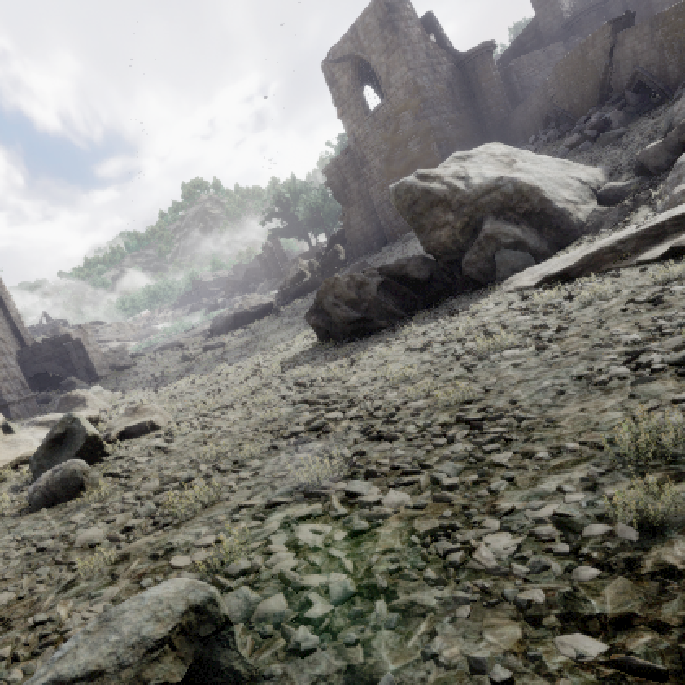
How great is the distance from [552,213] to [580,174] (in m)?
2.81

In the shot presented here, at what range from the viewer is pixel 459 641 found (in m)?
1.88

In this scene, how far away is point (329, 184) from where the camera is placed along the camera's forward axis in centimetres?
3832

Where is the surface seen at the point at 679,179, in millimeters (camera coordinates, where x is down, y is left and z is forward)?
(-3121, -6573, 11421)

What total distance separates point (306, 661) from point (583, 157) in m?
20.9

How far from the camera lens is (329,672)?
1.89 meters

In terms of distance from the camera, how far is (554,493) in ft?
9.12

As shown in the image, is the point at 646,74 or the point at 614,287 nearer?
the point at 614,287

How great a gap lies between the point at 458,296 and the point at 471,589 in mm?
11400

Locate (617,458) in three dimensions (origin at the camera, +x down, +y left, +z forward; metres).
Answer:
(0.65, -1.49, 2.96)

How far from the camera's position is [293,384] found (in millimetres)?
9818

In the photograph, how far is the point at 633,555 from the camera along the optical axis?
209 cm

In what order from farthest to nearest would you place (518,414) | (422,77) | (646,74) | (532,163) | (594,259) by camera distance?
(422,77) → (646,74) → (532,163) → (594,259) → (518,414)

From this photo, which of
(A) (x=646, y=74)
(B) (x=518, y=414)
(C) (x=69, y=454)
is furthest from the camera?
(A) (x=646, y=74)

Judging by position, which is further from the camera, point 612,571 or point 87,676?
point 612,571

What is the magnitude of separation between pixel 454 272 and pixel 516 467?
439 inches

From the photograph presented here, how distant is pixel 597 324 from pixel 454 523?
4448mm

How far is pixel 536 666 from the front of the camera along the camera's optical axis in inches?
65.8

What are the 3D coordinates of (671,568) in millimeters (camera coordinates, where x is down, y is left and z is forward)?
(838, -1193, 1959)

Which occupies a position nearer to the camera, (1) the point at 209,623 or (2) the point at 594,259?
(1) the point at 209,623

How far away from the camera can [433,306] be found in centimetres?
1330

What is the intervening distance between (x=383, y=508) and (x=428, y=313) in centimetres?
982

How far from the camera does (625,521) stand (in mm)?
2293
